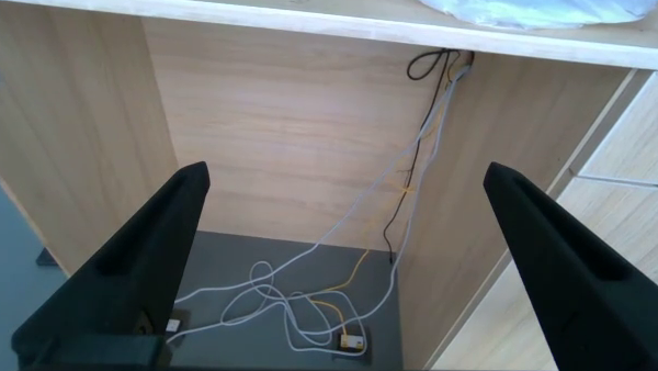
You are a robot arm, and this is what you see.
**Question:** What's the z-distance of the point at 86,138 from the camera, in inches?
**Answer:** 28.2 in

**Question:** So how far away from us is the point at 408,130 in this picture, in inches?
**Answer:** 39.3 in

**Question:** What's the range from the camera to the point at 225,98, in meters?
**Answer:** 0.970 m

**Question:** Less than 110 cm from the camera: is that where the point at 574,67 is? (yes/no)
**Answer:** yes

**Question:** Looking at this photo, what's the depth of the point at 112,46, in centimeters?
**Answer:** 76.0 cm

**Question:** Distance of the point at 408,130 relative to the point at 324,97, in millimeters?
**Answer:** 247 mm

